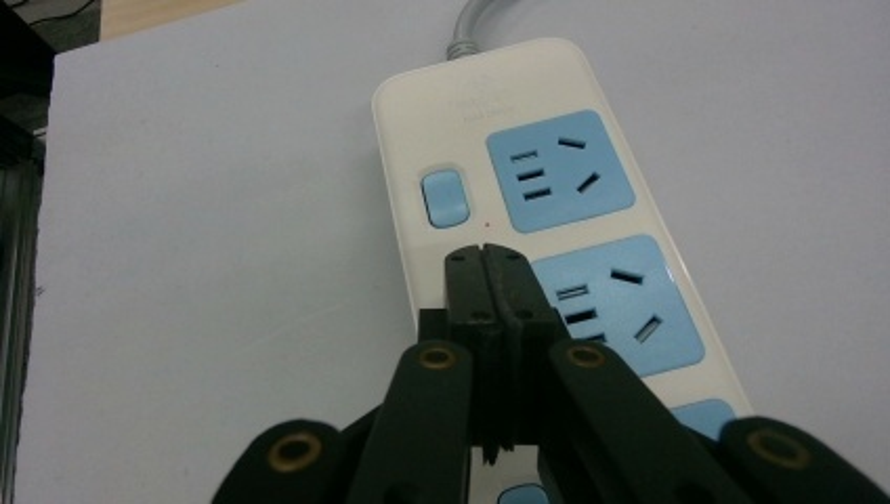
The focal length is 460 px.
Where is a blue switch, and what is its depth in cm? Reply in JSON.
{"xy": [443, 185], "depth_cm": 13.0}
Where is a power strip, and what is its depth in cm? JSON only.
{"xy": [515, 175], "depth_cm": 12.8}
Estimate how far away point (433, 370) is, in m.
0.068
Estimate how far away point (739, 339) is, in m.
0.133
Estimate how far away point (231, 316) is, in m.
0.153
